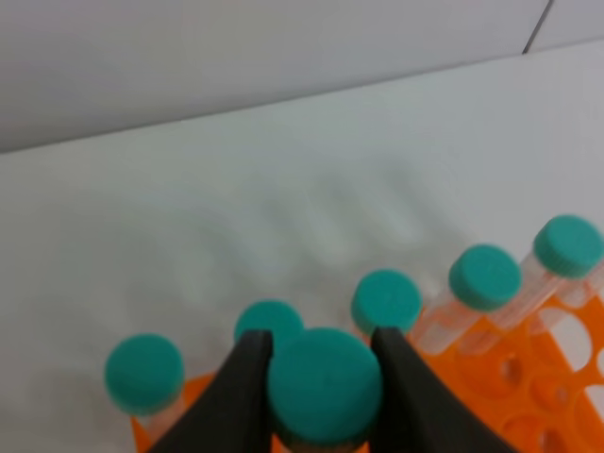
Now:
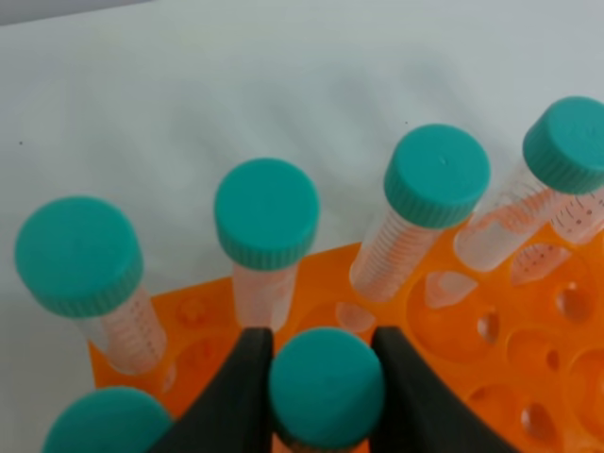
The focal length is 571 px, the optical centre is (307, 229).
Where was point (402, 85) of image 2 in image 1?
[374, 186]
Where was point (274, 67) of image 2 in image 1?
[267, 173]
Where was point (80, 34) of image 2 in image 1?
[108, 149]
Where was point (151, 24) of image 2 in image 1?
[166, 138]
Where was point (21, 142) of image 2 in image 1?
[62, 245]
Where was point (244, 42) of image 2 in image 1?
[243, 152]
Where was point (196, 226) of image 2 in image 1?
[204, 313]
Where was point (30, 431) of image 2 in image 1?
out of view
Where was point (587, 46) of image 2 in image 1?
[530, 149]
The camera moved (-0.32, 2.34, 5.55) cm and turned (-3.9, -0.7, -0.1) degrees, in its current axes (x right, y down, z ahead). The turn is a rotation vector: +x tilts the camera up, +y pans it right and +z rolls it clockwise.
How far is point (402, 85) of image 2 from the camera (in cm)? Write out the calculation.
Match in image 1: (374, 186)
Lens distortion: small
Without the rotation = (374, 186) rotated by (3.9, 0.7, 0.1) degrees = (382, 147)
Shift in y = 147 - 85 = 62 px
Pixels from centre = 147 - 229 = -82 px
Depth = (focal length · move down - pixels from centre · move ahead) / shift = (571 · 2.34 - (-82) · 5.55) / 62 = (1336.14 - (-455.1)) / 62 = 1791.24 / 62 = 28.9 cm
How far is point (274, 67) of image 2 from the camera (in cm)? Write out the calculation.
Match in image 1: (267, 173)
Lens distortion: small
Without the rotation = (267, 173) rotated by (3.9, 0.7, 0.1) degrees = (274, 133)
Shift in y = 133 - 67 = 66 px
Pixels from centre = 133 - 229 = -96 px
Depth = (focal length · move down - pixels from centre · move ahead) / shift = (571 · 2.34 - (-96) · 5.55) / 66 = (1336.14 - (-532.8)) / 66 = 1868.94 / 66 = 28.3 cm
